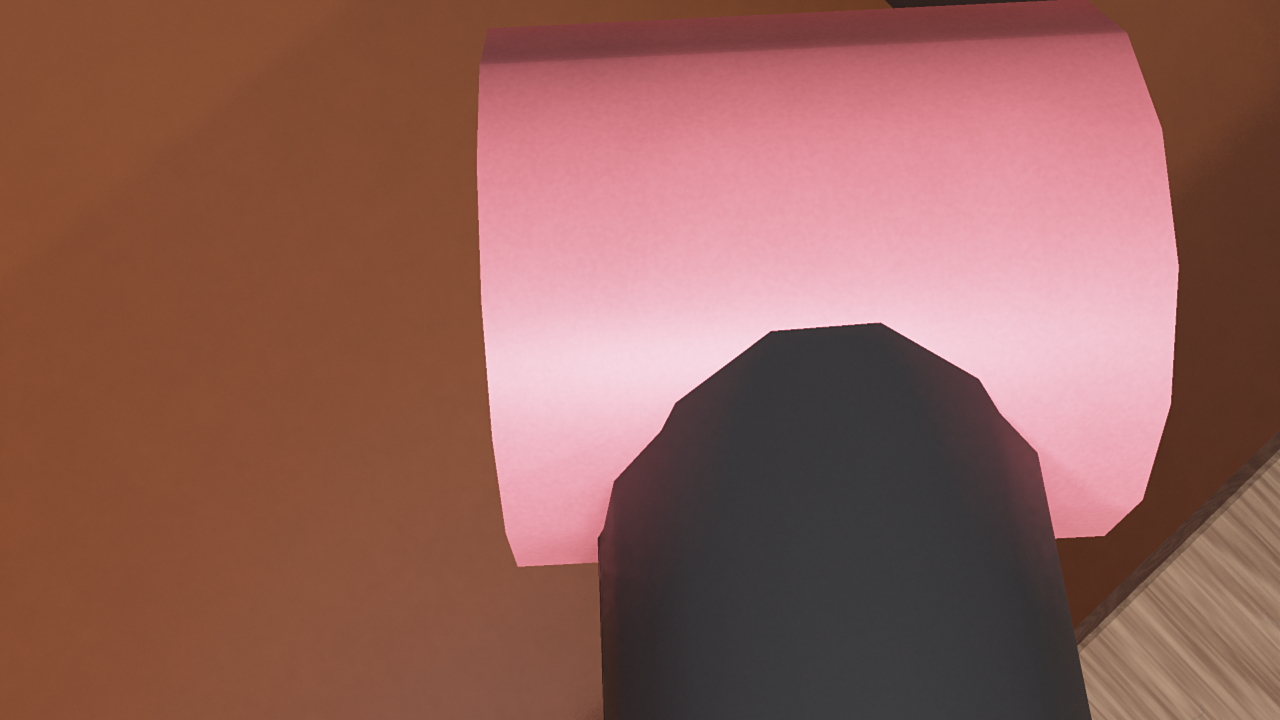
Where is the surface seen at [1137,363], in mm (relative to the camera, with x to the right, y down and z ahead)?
(60, 0, 171)

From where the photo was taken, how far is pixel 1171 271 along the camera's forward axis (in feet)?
0.55

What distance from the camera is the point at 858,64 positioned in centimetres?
17.8

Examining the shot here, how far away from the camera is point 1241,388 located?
4.735 feet

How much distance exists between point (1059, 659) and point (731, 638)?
3.8 centimetres

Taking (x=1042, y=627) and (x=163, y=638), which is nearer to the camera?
(x=1042, y=627)

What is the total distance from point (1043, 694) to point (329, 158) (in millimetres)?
1407

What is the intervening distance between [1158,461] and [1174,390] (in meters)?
0.07

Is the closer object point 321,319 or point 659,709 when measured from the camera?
point 659,709

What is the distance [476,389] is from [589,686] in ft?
1.04

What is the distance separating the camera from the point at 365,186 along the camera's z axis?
1.48 meters

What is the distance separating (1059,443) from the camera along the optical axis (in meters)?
0.18

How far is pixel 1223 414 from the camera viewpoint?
4.719 ft

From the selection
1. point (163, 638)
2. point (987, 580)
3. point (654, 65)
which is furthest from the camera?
point (163, 638)

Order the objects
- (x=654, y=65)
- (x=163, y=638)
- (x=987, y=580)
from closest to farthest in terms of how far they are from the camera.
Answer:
(x=987, y=580)
(x=654, y=65)
(x=163, y=638)

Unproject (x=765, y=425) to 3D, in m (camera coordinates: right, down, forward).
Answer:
(0.014, 0.008, 0.164)

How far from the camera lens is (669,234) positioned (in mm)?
168

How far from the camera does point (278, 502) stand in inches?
56.02

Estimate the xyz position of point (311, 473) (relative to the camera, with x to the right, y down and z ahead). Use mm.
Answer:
(-330, 114, 1428)

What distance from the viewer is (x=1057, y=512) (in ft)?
0.61

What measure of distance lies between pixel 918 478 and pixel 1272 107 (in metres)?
1.51
